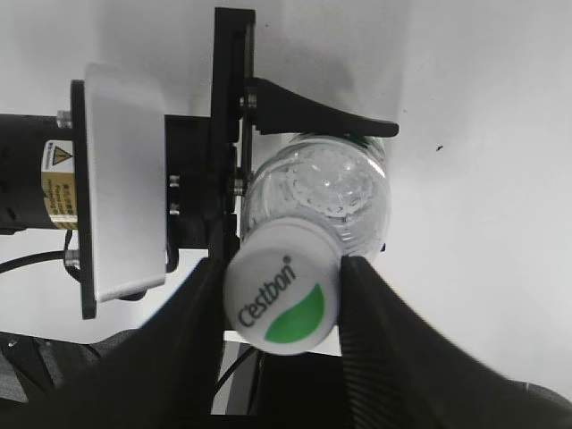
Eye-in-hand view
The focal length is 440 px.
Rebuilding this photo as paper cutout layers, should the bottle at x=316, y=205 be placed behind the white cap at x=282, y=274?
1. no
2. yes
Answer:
2
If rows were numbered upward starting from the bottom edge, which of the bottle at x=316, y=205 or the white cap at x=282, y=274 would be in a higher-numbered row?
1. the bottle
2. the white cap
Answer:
1
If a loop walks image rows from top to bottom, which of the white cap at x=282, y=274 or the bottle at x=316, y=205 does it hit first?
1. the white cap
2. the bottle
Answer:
2
